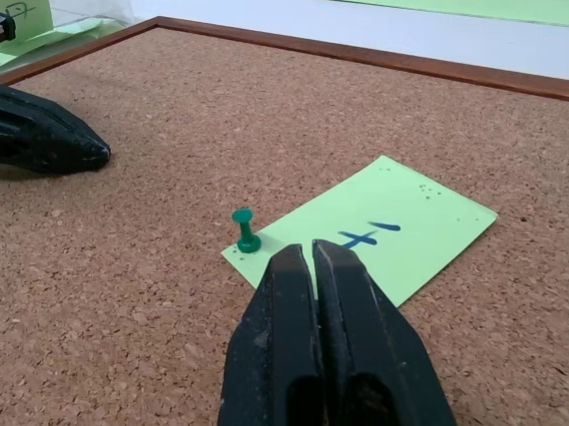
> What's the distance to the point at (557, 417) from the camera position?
around 84mm
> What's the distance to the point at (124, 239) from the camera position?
around 134mm
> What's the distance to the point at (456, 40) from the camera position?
around 273mm
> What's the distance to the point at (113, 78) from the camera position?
around 249mm
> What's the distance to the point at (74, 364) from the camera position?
around 100mm
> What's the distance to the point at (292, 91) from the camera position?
around 211mm
